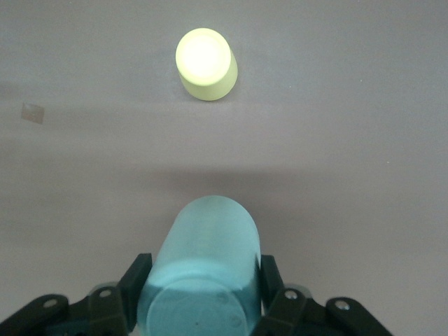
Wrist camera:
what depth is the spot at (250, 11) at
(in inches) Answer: The spot at (250, 11) is at a depth of 13.3 inches.
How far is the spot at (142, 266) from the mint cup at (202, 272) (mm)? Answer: A straight line from the spot at (142, 266) to the mint cup at (202, 272) would be 42 millimeters long.
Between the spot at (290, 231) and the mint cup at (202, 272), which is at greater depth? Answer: Given the spot at (290, 231) and the mint cup at (202, 272), the farther one from the lens is the spot at (290, 231).
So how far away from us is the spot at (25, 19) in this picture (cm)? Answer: Along the camera's viewing axis, the spot at (25, 19) is 34.2 centimeters out.
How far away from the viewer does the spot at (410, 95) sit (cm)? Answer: Measured from the camera, the spot at (410, 95) is 35.5 centimeters away.
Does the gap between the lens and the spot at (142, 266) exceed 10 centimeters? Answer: Yes.
